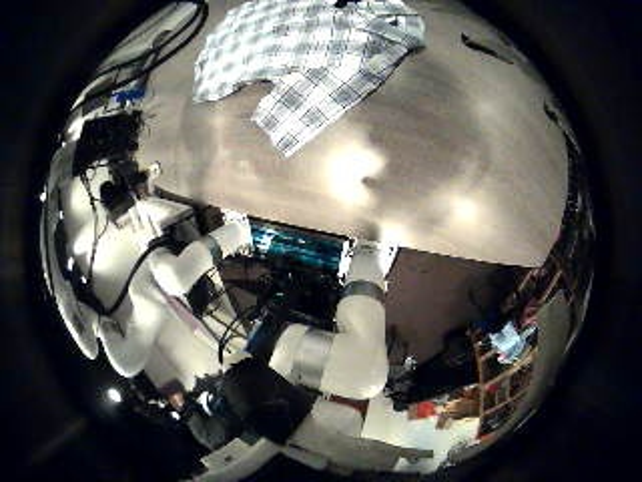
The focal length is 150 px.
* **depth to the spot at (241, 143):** 11.1 inches
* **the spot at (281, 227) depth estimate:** 18.2 inches
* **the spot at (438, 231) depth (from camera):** 9.3 inches
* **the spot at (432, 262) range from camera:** 40.5 inches
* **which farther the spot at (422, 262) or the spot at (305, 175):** the spot at (422, 262)
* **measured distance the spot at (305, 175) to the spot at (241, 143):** 6.8 inches
